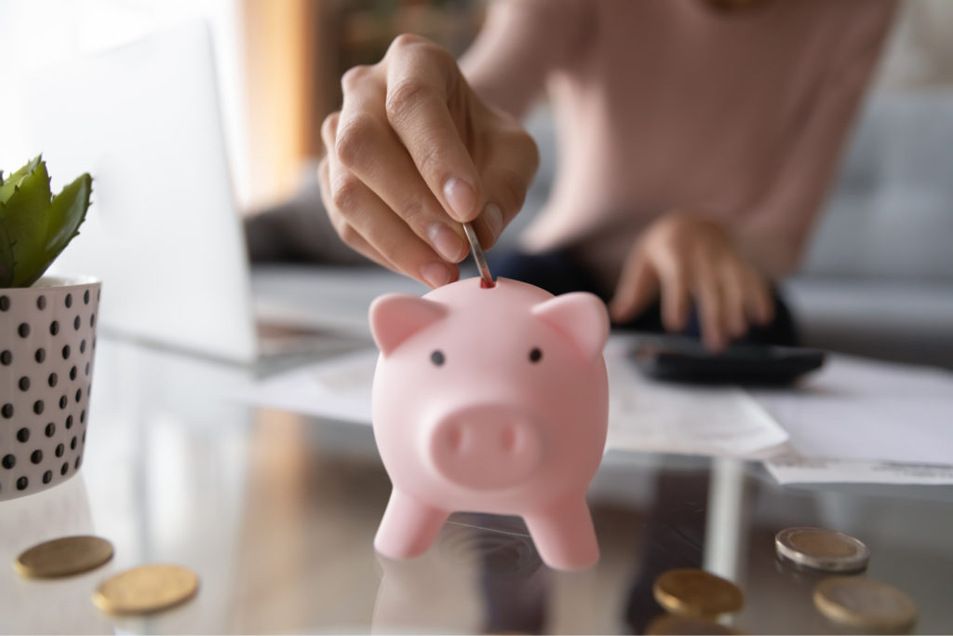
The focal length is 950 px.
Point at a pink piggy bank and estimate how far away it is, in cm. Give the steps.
Location: (489, 412)
Edges: (476, 278), (550, 564)
Size in pixels = √((550 − 476)² + (564 − 278)²) = 295 px
True size ≈ 7.3 cm
Distance = focal length × true size / size in pixels = 950 × 7.3 / 295 = 23.5 cm
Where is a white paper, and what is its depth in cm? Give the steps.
Location: (626, 406)
Edges: (245, 391), (786, 437)
Size in pixels = √((786 − 245)² + (437 − 391)²) = 543 px
True size ≈ 22.4 cm
Distance = focal length × true size / size in pixels = 950 × 22.4 / 543 = 39.2 cm
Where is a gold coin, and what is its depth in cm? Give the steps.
Location: (146, 589)
Edges: (92, 599), (197, 580)
Size in pixels = √((197 − 92)² + (599 − 580)²) = 107 px
True size ≈ 2.5 cm
Distance = focal length × true size / size in pixels = 950 × 2.5 / 107 = 22.2 cm
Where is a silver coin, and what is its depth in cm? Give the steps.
Location: (822, 549)
Edges: (775, 541), (869, 558)
Size in pixels = √((869 − 775)² + (558 − 541)²) = 96 px
True size ≈ 2.5 cm
Distance = focal length × true size / size in pixels = 950 × 2.5 / 96 = 24.7 cm
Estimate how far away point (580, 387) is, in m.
0.237
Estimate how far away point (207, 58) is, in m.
0.367
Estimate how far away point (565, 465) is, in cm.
23.6
